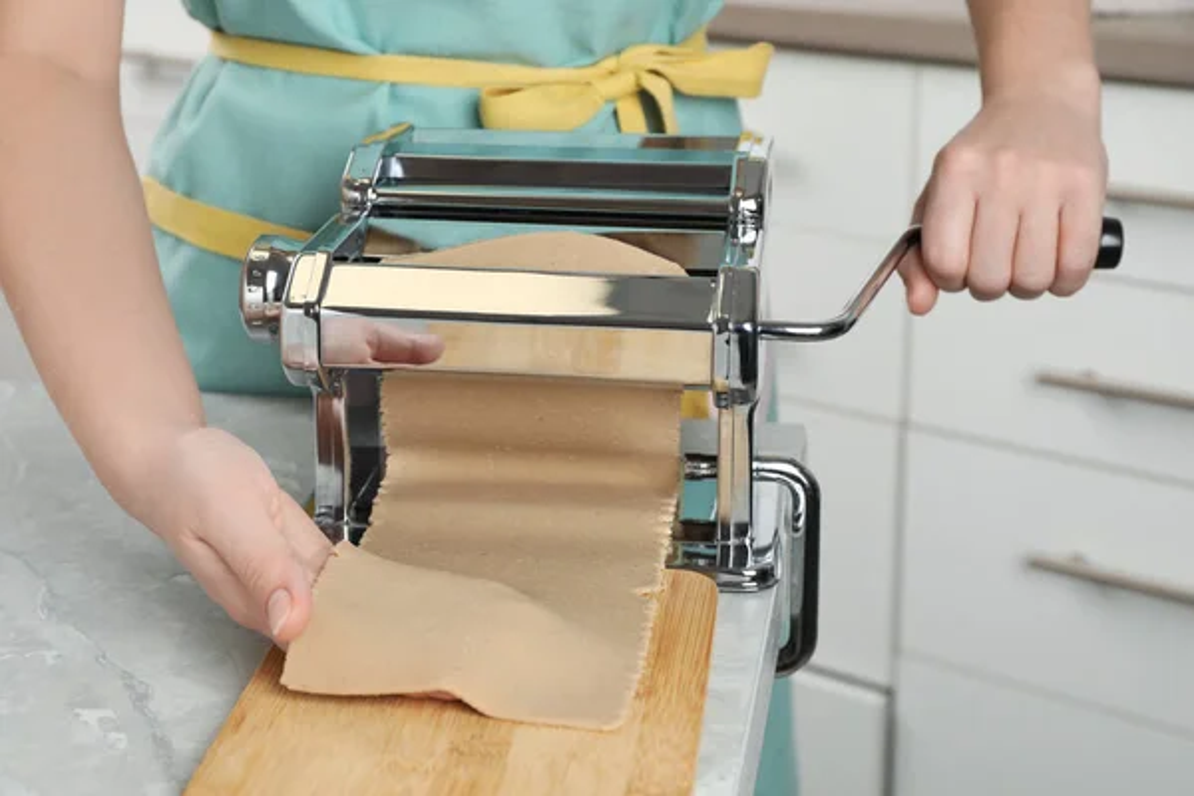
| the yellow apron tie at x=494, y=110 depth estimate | 1.213m |
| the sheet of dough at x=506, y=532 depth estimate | 1.020m |
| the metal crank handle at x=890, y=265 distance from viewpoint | 1.013m |
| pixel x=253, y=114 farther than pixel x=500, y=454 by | 0.219m |
